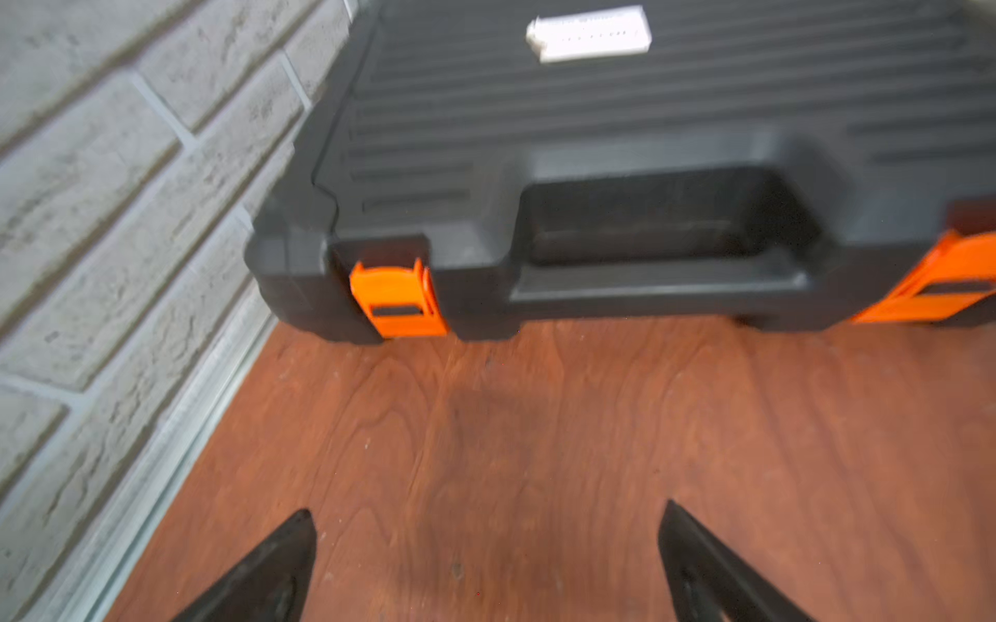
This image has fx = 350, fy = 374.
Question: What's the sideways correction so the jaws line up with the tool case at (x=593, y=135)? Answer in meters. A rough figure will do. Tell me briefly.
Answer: Something like 0.05 m to the right.

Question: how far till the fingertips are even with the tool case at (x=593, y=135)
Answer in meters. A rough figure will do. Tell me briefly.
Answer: 0.11 m from the fingertips.

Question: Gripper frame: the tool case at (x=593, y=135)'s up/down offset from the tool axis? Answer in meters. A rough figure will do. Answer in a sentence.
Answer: Move 0.09 m up.

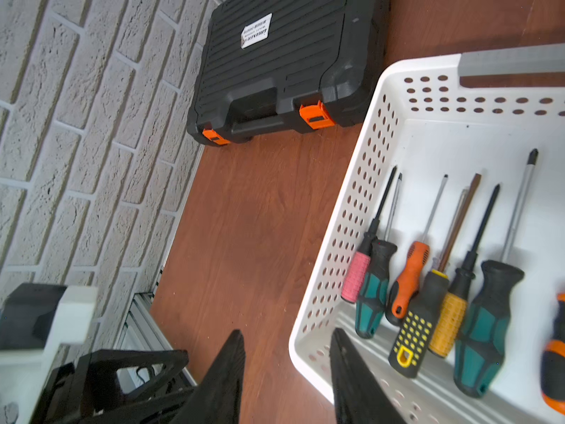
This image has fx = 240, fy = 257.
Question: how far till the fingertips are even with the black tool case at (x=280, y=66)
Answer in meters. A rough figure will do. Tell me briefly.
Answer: 0.33 m from the fingertips.

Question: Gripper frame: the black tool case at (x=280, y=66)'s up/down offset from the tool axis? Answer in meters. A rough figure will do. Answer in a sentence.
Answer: Move 0.10 m up.

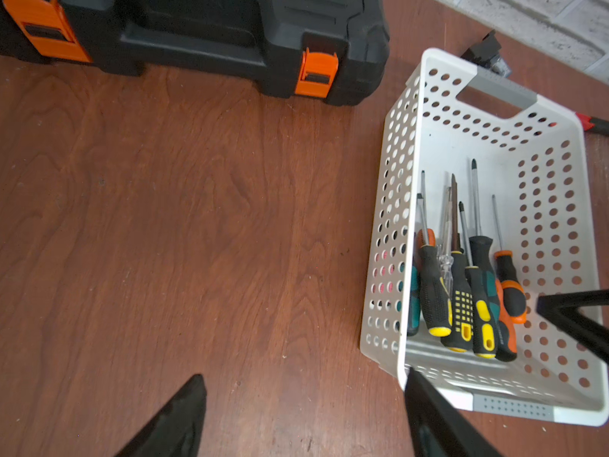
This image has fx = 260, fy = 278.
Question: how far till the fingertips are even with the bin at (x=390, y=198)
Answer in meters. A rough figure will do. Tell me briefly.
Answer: 0.18 m from the fingertips.

